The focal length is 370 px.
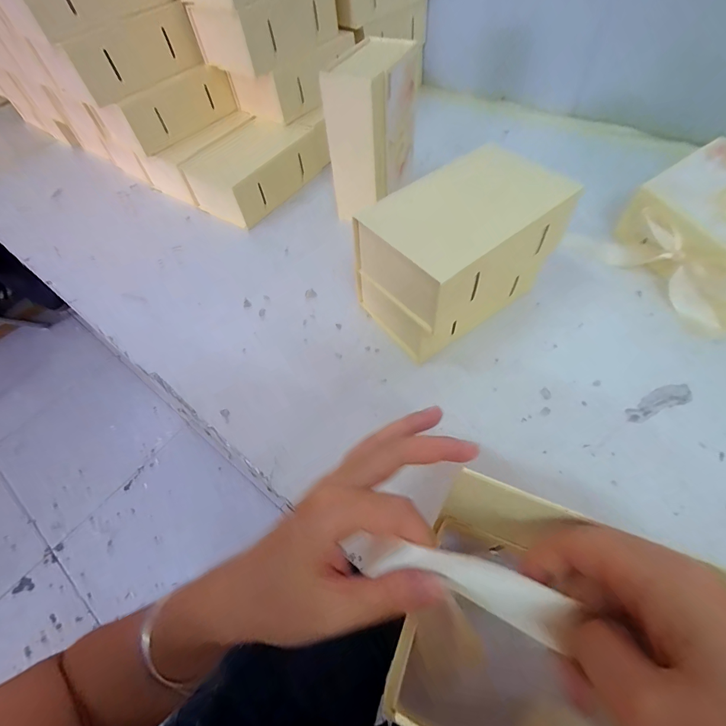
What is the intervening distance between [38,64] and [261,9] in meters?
0.28

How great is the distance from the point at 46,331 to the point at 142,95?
1287mm

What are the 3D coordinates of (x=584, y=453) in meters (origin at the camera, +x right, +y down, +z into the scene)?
(0.180, 0.074, 0.298)

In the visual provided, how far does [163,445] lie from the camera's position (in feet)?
3.64

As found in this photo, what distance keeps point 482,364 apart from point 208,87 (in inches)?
20.50

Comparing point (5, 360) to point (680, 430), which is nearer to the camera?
point (680, 430)

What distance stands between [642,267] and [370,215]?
309 mm

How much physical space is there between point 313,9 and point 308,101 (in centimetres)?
9.8

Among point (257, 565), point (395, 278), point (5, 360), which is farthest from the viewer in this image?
point (5, 360)

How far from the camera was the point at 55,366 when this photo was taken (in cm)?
128.0

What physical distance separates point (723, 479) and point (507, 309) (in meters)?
0.22

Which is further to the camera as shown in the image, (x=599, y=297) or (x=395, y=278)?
(x=599, y=297)

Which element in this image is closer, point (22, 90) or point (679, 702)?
point (679, 702)

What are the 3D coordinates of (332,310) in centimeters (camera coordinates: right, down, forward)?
(-3.3, -5.7, 40.2)

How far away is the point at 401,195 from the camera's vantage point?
30.9 centimetres

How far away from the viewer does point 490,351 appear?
0.36 m

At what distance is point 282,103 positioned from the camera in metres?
0.51

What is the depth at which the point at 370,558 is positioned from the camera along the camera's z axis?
0.16 meters

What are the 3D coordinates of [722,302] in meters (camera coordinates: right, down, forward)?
(0.323, -0.055, 0.330)

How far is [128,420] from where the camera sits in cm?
114.8

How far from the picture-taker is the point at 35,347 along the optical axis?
132.0cm

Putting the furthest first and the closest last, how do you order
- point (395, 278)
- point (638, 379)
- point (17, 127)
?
point (17, 127), point (638, 379), point (395, 278)

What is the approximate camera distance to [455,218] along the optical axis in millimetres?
320
